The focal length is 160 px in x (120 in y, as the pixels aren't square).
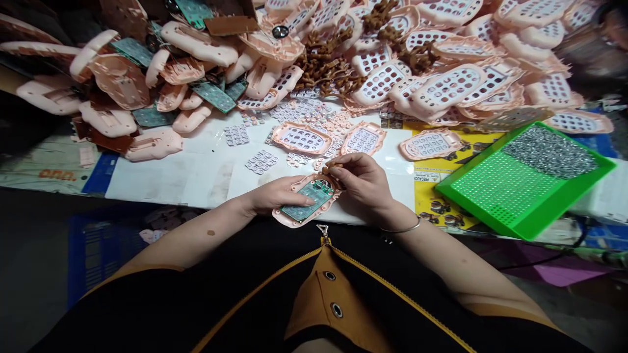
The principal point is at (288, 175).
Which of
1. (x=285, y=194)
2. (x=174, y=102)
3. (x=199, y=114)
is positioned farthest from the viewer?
(x=199, y=114)

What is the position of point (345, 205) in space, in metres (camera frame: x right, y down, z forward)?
(0.102, 0.070, 0.278)

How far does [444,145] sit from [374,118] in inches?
5.89

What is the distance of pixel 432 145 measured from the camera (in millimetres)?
306

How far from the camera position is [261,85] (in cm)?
29.4

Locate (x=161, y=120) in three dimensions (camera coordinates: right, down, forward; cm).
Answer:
(-26.2, -15.0, 32.3)

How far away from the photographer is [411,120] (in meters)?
0.32

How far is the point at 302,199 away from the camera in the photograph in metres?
0.22

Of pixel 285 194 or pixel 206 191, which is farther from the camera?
pixel 206 191

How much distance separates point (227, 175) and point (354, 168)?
0.23 m

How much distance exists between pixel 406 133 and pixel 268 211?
334 mm

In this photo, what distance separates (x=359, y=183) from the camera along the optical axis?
0.711 ft

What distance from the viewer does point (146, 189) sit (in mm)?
305

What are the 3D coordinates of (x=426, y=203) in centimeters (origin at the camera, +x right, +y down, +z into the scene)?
(25.5, 6.8, 28.7)

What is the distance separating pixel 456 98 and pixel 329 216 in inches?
13.45

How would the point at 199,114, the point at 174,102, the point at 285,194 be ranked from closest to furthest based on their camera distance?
the point at 285,194 → the point at 174,102 → the point at 199,114

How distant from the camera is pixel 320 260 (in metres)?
0.19

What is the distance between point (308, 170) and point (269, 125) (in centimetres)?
15.0

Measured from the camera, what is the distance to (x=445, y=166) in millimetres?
305

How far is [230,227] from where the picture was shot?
0.23 m

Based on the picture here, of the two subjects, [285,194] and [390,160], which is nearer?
[285,194]

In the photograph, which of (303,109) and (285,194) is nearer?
(285,194)

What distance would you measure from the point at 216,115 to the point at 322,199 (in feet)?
1.03
